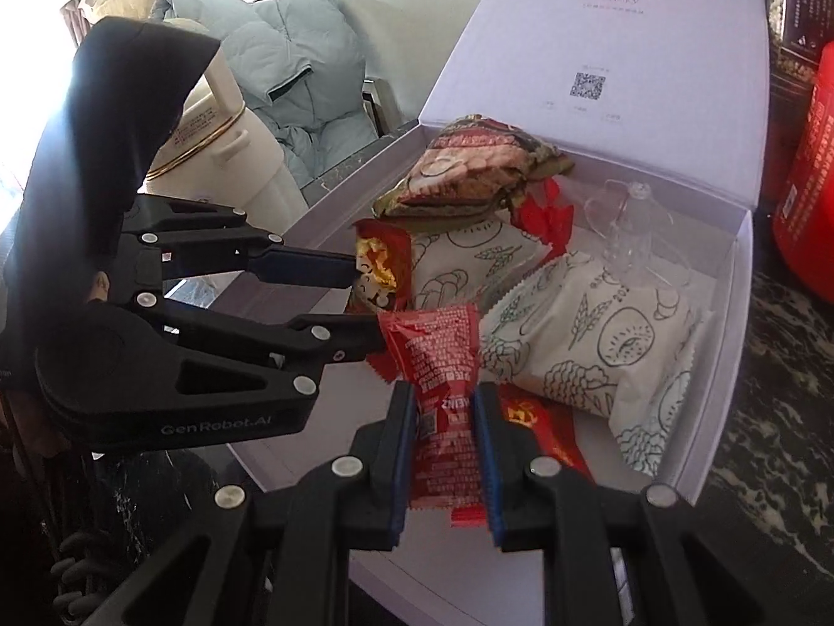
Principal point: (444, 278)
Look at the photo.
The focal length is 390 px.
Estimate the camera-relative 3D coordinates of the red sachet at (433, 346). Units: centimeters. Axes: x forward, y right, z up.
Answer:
13.6, -0.3, -1.9
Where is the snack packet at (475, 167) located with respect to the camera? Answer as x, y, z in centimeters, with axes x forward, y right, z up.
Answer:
16.4, 1.5, 5.5
